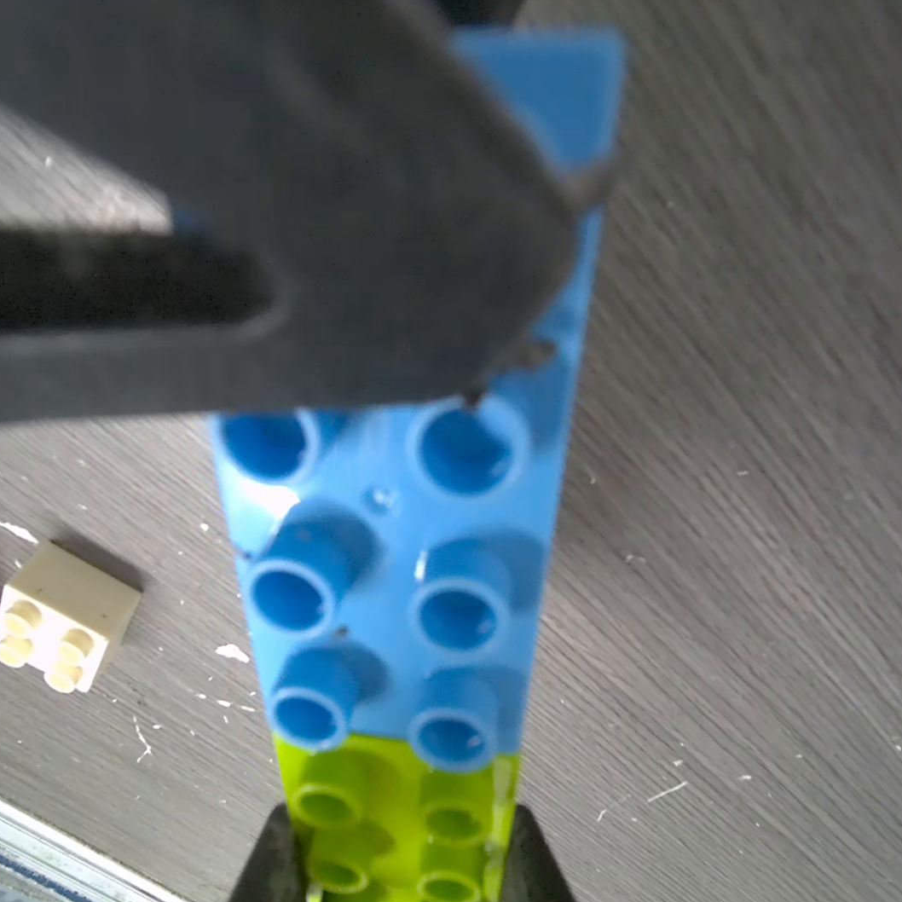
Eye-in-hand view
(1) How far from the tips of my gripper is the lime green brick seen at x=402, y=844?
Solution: Estimated at 1.7 centimeters.
